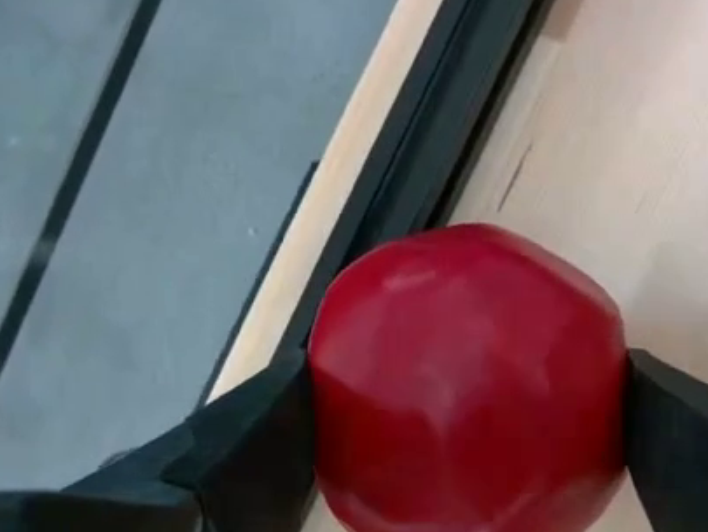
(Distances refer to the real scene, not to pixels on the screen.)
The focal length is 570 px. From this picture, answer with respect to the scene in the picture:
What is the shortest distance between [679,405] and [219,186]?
129.6cm

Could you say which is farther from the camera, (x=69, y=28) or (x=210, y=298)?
(x=69, y=28)

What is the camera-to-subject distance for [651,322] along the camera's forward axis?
11.4 centimetres

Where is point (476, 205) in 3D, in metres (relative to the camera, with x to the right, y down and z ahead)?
(0.030, -0.015, 0.136)

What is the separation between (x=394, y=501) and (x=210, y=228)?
4.144 feet

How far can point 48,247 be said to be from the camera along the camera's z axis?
1.526 m

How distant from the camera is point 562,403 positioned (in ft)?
0.273

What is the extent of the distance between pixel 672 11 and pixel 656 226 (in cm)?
5.0

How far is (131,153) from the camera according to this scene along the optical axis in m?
1.443

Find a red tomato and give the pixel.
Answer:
(472,398)

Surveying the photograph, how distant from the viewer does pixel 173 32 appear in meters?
1.445

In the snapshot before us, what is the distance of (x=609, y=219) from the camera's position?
12.2cm

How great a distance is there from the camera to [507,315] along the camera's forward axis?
86mm

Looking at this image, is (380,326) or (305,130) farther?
(305,130)

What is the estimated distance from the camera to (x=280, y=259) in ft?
0.478

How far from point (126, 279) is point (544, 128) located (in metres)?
1.385

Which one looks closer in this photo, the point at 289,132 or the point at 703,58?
the point at 703,58

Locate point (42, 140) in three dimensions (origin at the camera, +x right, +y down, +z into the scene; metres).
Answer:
(-0.816, -0.329, 1.595)
